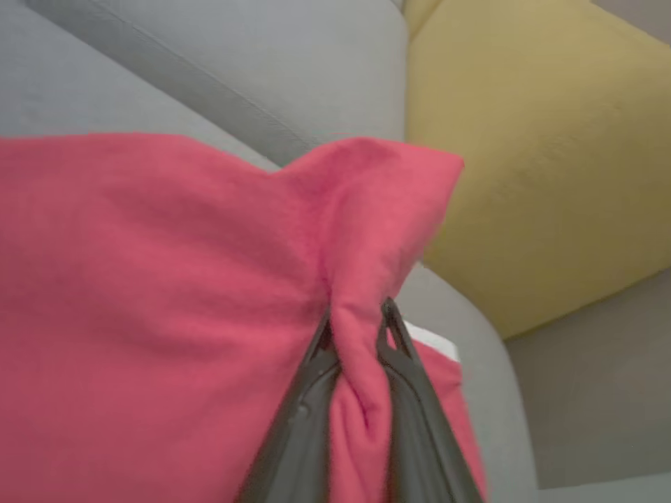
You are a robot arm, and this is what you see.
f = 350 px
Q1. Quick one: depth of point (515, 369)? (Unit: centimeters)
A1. about 55.1cm

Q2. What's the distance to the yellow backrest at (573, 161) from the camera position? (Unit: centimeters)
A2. about 37.4cm

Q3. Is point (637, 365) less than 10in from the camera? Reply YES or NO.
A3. NO

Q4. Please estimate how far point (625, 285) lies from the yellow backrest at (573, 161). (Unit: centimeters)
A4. about 23.8cm

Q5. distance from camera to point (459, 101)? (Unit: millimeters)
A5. about 521mm

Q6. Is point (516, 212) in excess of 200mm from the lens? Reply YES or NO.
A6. YES

